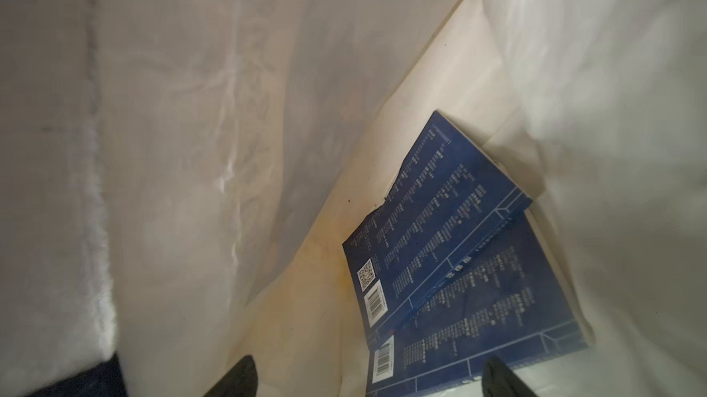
### How much do the fingers need to go left or right to get in line with the blue book located at 453,199 (inches)?
About 2.5 inches right, I think.

### Ignoring left-right and up-down, how far ahead of the fingers along the tool axis is the blue book located at 453,199 (inches)?
About 5.3 inches along the axis.

